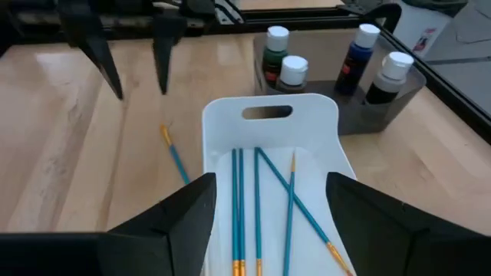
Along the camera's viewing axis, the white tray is 0.298 m out.
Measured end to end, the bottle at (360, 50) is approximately 0.101 m.
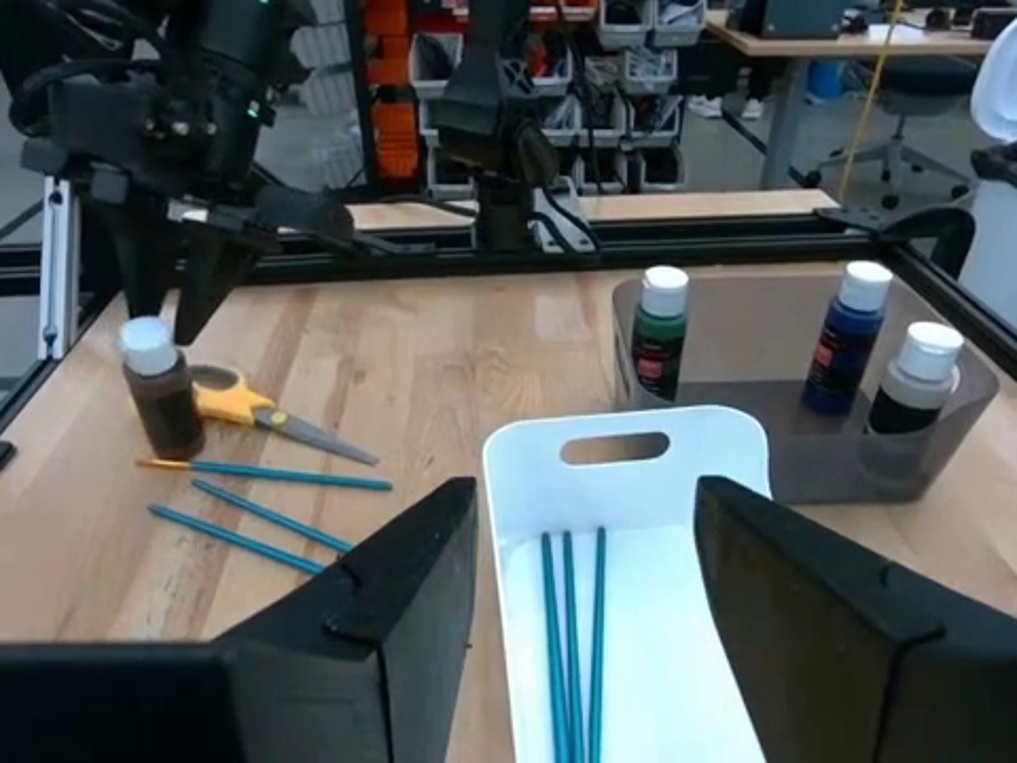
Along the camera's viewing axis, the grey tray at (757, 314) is 0.533 m out.
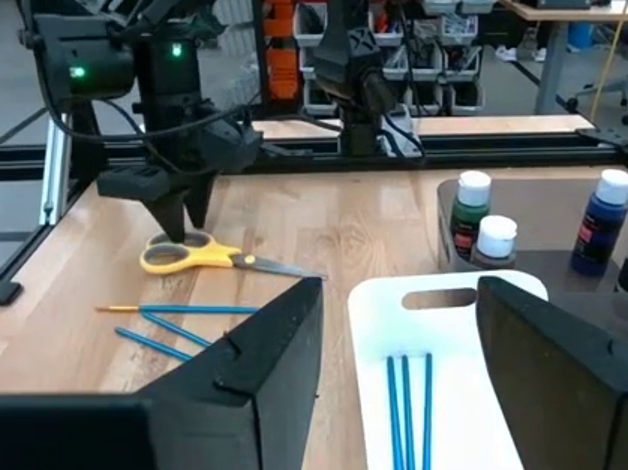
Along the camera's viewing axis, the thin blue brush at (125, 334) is 0.407 m out.
